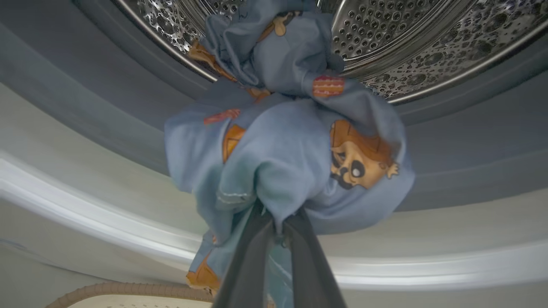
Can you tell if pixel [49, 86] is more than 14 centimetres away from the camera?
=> no
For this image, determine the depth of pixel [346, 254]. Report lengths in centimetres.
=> Looks like 14.3 centimetres.
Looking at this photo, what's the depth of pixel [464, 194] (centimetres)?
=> Somewhere near 9.7 centimetres.
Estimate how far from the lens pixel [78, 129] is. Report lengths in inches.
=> It's about 3.5 inches away.
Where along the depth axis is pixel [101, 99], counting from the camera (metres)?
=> Roughly 0.084 metres from the viewpoint.
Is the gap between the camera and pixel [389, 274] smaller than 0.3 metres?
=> yes
